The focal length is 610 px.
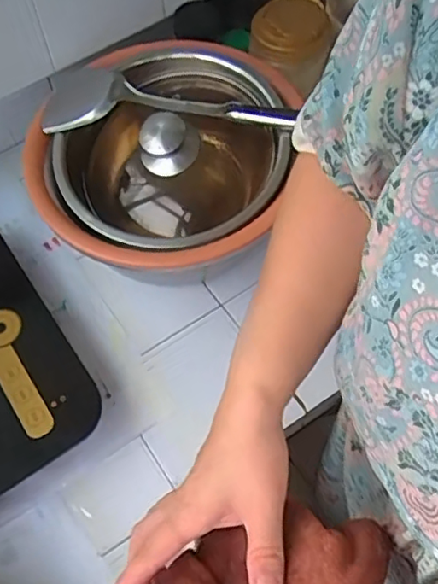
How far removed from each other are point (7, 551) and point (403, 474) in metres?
0.388

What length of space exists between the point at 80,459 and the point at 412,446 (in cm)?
37.0

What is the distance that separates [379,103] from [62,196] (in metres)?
0.376

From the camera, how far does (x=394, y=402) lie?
1.048ft

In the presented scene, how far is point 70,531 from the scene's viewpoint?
1.851ft

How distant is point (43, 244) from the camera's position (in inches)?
28.71

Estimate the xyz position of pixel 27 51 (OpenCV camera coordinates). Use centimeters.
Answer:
(-22.7, -28.5, 71.1)

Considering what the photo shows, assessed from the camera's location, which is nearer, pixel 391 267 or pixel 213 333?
pixel 391 267

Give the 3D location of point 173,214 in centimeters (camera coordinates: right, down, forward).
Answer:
(-5.3, -9.0, 70.4)

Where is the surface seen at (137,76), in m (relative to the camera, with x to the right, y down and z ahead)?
(-0.090, -0.238, 0.669)

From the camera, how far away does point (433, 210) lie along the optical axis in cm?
27.5

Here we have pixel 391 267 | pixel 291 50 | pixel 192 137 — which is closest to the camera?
pixel 391 267

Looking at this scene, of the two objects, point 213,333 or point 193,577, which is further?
point 213,333

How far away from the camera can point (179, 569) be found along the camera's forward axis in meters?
0.380

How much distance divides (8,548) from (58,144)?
403 millimetres

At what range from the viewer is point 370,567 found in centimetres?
36.4

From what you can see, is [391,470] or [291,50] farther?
[291,50]

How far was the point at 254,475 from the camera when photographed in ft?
1.187

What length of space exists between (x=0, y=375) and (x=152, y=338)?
0.164m

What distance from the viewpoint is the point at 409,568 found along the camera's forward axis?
16.69 inches

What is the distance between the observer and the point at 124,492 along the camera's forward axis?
1.916 feet

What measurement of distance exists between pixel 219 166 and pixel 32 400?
1.245 ft

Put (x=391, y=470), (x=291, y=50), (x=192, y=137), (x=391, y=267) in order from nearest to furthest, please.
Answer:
1. (x=391, y=267)
2. (x=391, y=470)
3. (x=192, y=137)
4. (x=291, y=50)
